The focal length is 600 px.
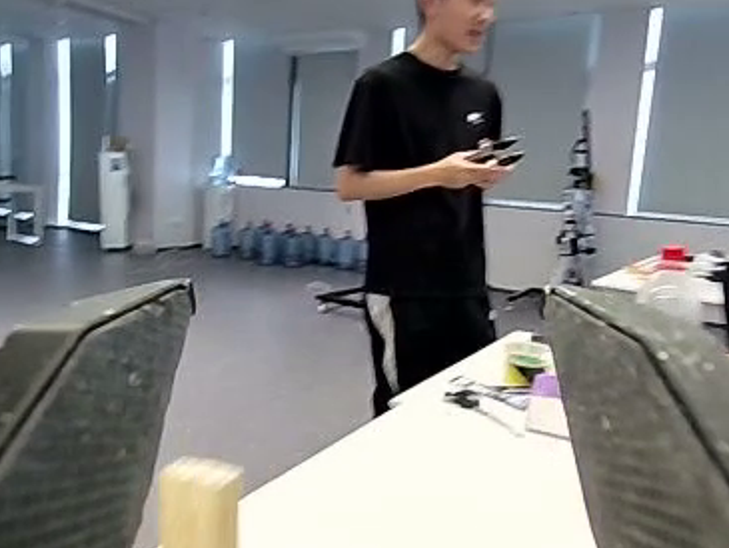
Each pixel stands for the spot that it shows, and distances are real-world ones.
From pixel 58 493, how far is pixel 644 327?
0.068 meters

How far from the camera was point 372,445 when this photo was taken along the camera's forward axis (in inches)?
33.82

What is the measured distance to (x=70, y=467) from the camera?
6.6cm

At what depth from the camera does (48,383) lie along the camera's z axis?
0.064 m

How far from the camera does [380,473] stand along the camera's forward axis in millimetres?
781

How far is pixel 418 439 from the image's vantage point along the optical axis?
0.887m

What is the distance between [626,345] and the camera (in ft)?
0.234

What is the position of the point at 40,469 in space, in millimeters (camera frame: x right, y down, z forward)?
(-32, 19, 61)

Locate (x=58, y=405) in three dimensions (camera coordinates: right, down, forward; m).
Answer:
(-0.032, 0.014, 0.064)

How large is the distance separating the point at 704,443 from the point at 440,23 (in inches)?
56.44

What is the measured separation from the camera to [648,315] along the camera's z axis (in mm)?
75

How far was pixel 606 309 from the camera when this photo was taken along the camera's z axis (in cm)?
7.9

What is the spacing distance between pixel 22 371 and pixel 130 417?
0.017 m

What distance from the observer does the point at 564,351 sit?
0.090m

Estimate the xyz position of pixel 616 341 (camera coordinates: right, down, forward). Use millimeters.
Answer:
(31, 8, 74)
